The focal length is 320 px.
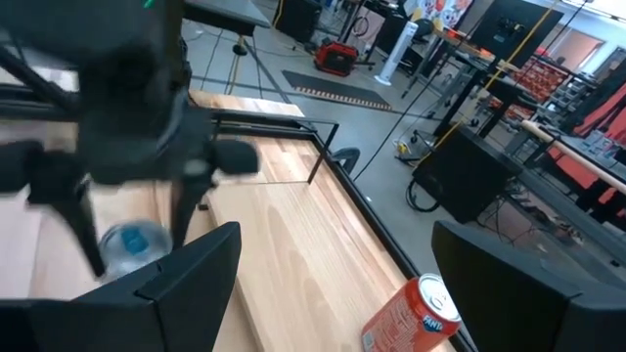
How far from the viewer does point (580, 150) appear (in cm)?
216.6

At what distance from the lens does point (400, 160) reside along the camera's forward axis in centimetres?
296.6

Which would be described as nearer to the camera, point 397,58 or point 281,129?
point 281,129

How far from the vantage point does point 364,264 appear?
22.15 inches

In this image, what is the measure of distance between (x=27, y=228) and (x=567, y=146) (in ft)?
9.165

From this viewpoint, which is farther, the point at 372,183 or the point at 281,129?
the point at 372,183

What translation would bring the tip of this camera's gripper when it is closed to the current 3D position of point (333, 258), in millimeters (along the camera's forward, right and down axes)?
(371, 23, 103)

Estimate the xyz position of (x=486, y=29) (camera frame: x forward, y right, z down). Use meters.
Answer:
(2.769, 1.552, -1.311)

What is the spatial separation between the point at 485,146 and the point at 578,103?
4.463ft

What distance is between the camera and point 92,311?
45mm

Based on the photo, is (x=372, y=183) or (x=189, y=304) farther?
(x=372, y=183)

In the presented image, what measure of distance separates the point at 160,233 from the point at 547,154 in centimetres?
315.4

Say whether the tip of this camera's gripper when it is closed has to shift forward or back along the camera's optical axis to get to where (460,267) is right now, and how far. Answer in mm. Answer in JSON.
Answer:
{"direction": "back", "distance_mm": 19}

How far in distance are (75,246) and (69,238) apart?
0.054 ft

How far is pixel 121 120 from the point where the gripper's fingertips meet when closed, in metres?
0.145

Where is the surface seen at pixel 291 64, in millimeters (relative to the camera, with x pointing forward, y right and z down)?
(3874, -230, -1400)

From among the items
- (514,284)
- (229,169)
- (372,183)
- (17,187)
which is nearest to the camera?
(514,284)

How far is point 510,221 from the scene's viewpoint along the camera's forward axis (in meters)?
2.771

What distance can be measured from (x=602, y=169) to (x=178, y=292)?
2.700 m

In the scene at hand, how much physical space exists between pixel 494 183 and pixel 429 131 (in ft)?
5.335

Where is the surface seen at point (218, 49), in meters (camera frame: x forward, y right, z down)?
(3.192, -0.932, -1.305)

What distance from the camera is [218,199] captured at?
0.478 m

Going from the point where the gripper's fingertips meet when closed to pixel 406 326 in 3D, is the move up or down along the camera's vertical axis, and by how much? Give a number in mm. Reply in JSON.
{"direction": "down", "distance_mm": 134}

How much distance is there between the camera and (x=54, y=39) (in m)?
0.131

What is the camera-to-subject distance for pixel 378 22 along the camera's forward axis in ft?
14.693

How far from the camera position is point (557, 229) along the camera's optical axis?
2594 millimetres

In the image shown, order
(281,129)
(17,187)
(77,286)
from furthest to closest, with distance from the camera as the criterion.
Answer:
1. (281,129)
2. (77,286)
3. (17,187)
